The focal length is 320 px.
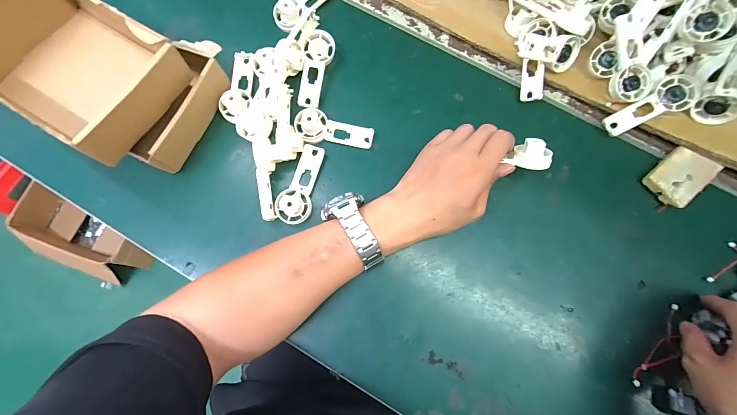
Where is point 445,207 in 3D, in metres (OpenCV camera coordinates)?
(0.077, 0.000, 0.321)

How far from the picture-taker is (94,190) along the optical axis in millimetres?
377

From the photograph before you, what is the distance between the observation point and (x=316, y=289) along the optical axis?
12.33 inches

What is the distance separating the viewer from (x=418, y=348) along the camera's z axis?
343 millimetres

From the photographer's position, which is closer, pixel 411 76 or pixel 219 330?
pixel 219 330

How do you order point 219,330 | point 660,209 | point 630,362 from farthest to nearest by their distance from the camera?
1. point 660,209
2. point 630,362
3. point 219,330

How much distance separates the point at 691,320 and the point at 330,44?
51.1 centimetres

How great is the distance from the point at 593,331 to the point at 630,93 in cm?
27.2

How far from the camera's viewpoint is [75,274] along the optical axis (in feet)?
3.649

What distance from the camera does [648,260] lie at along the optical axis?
1.171ft

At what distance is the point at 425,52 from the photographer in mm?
414

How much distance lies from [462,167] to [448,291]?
0.140 meters

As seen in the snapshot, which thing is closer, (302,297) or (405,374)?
(302,297)

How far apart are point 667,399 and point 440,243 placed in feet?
0.868

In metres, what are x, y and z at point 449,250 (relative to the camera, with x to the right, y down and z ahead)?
(0.092, 0.049, 0.366)

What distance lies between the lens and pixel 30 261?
1070 mm

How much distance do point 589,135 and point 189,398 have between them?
488 millimetres

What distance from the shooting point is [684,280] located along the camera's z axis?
0.358 m

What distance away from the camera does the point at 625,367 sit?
33.3cm

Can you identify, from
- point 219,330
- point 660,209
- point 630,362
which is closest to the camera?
point 219,330

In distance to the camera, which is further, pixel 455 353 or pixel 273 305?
pixel 455 353

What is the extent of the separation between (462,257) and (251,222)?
0.810ft

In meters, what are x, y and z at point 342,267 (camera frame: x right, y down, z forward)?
(-0.025, 0.059, 0.316)
